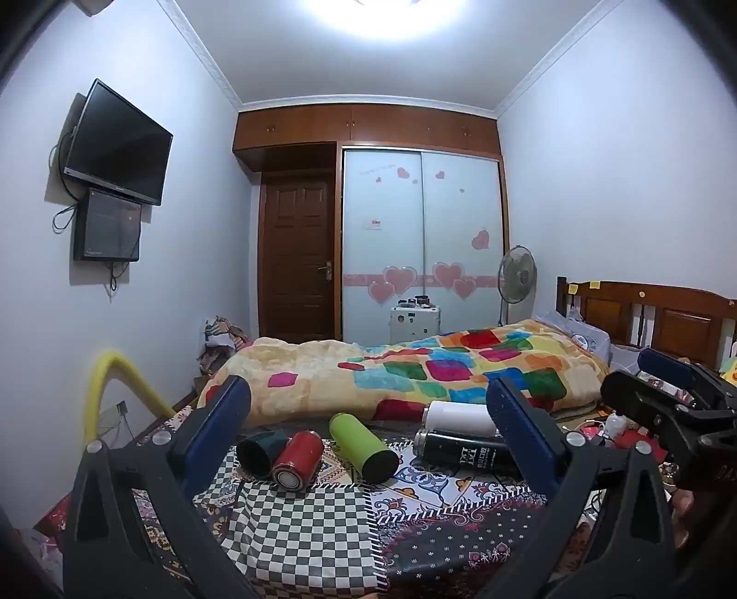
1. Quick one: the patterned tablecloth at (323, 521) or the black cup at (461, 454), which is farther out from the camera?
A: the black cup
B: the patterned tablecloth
A
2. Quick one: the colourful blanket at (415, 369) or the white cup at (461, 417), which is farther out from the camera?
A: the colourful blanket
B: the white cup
A
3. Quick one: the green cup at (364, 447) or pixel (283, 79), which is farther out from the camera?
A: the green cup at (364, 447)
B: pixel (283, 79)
B
